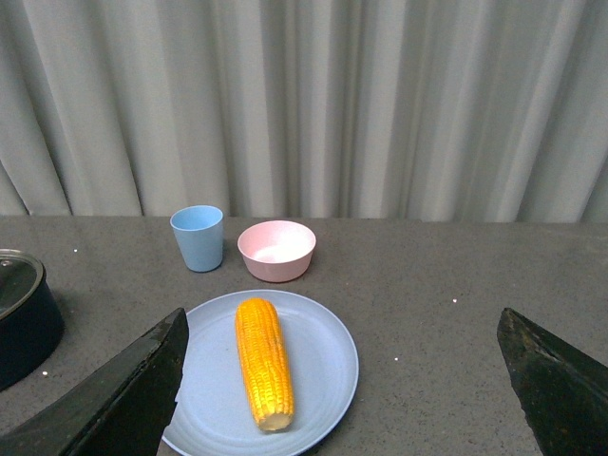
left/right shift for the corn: left 1.9 inches
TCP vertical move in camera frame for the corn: down
